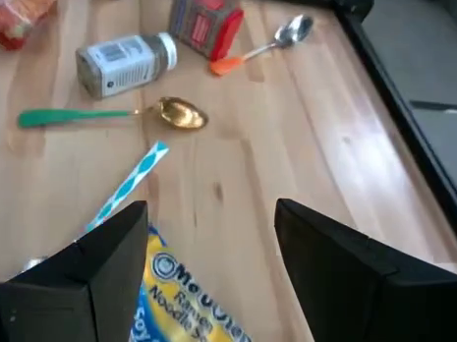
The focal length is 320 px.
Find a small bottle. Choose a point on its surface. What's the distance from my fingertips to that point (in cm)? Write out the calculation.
Where the fingertips would meet: at (219, 217), depth: about 10.9 cm
Small bottle: at (121, 63), depth: about 33.6 cm
Forward = object depth - fingertip depth = 33.6 - 10.9 = 22.7 cm
Right of the fingertips: about -8.1 cm
Down from the fingertips: about -12.3 cm
Distance = sqrt(forward^2 + right^2 + down^2) = sqrt(22.7^2 + (-8.1)^2 + (-12.3)^2) = 27.1 cm
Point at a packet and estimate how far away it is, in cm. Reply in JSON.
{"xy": [180, 315], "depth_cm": 22.7}
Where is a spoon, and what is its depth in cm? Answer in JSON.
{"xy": [293, 31], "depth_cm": 47.0}
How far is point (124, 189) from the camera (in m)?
0.296
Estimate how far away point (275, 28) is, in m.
0.507
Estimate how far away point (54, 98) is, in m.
0.346
